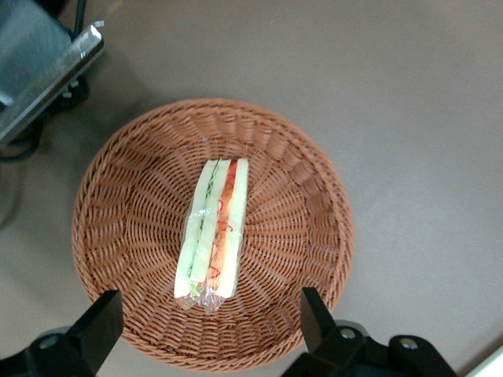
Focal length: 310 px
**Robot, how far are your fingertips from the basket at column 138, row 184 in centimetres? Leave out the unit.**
22.9

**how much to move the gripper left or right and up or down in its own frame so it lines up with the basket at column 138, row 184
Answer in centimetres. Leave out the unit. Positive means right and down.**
[-11.8, -3.0]

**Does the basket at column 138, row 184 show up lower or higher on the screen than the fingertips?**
higher

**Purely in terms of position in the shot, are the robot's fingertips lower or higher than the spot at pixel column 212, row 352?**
higher

